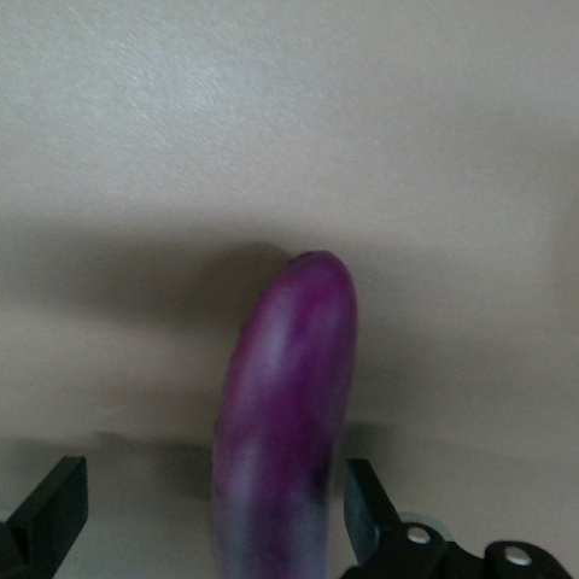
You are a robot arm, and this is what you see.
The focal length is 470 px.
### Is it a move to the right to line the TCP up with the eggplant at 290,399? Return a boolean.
True

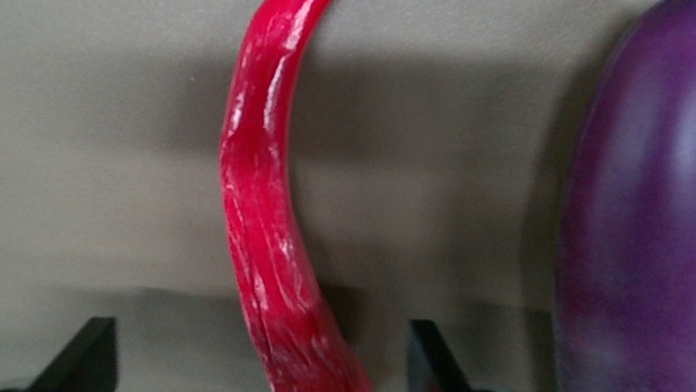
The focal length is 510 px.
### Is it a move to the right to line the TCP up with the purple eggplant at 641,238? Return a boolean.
True

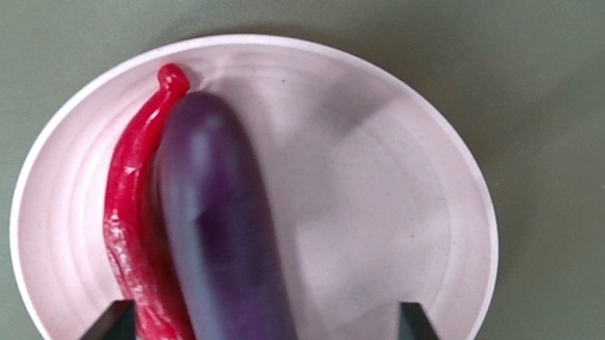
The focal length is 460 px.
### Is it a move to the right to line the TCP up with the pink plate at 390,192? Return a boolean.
True

